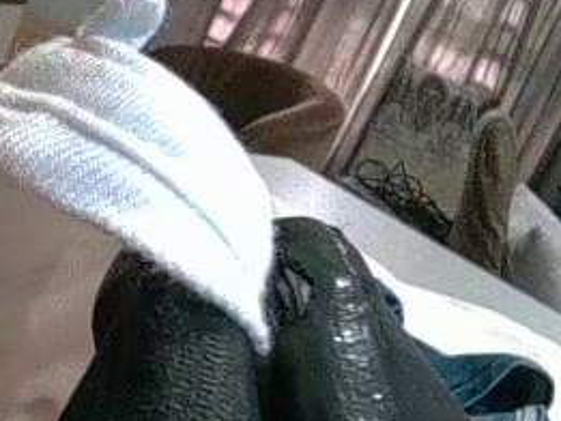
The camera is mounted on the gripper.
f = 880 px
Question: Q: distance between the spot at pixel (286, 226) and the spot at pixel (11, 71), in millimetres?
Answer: The vector from the spot at pixel (286, 226) to the spot at pixel (11, 71) has a length of 31 millimetres.

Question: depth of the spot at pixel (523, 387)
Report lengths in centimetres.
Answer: The spot at pixel (523, 387) has a depth from the camera of 43.2 centimetres.

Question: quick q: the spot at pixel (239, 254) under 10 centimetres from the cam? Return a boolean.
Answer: True

